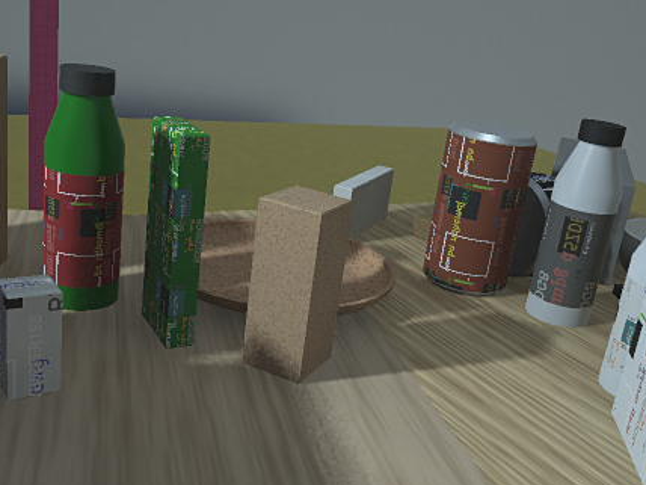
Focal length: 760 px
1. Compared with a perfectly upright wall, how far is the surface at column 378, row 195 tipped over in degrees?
0 degrees
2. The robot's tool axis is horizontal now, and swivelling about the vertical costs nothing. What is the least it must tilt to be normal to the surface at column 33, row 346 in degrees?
0 degrees
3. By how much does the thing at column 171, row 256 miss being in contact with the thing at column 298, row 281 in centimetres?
3.2 cm
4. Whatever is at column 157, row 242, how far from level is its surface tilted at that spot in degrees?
90 degrees
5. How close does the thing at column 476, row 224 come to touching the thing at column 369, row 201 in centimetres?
7.5 cm
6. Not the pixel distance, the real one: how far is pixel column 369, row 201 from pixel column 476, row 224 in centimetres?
14.8 cm
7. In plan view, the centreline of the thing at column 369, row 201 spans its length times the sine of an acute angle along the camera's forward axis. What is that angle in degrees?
66 degrees
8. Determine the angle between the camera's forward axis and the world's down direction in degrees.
71 degrees
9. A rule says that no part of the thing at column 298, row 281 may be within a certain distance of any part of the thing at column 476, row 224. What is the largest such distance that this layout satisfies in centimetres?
15.5 cm
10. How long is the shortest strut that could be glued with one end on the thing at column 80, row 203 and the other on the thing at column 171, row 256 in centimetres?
2.3 cm
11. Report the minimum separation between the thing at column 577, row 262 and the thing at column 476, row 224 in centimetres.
2.1 cm
